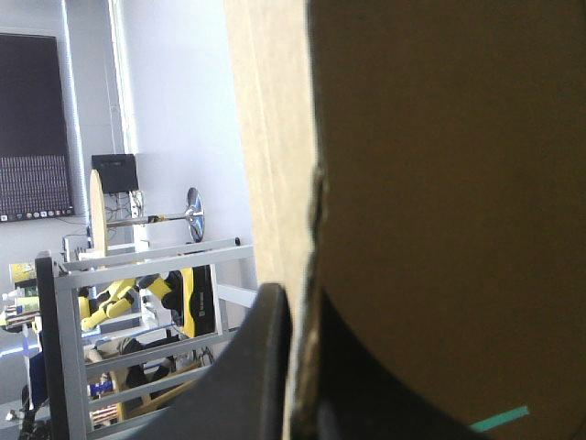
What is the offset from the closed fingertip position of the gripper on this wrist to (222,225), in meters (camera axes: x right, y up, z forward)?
(-0.468, -0.163, 3.060)

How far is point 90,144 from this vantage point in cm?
515.7

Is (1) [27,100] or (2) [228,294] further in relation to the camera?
(1) [27,100]

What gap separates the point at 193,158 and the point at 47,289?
6.789 feet

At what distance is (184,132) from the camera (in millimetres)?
3670

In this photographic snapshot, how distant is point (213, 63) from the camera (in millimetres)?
3055

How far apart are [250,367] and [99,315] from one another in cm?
363.6

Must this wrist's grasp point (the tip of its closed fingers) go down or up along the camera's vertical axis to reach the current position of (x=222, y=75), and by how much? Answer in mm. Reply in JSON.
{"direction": "up", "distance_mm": 827}

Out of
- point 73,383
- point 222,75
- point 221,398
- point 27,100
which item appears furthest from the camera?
point 27,100

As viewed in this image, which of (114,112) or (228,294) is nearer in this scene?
(228,294)

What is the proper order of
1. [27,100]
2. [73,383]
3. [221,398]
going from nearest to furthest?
1. [221,398]
2. [73,383]
3. [27,100]

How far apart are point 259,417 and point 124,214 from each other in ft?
17.863

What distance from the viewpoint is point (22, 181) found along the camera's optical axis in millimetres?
4977

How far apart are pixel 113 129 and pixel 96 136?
0.635 feet

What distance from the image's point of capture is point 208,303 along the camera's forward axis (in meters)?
3.313

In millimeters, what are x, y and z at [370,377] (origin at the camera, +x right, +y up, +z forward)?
(13, -29, 74)

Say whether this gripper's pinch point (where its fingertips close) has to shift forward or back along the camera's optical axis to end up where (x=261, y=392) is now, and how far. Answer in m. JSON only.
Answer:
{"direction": "back", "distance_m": 0.050}

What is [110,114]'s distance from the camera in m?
5.274

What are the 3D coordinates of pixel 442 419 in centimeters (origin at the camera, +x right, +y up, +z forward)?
(2.1, -3.0, 6.2)

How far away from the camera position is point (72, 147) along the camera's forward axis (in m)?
5.179

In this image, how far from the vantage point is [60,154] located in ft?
16.919

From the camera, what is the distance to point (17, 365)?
3.883 metres

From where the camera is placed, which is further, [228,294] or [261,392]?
[228,294]

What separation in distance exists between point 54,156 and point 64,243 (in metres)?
0.984

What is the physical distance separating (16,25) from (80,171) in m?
1.707

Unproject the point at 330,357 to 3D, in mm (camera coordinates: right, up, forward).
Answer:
(7, -28, 81)

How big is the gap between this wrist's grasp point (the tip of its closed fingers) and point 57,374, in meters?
1.751
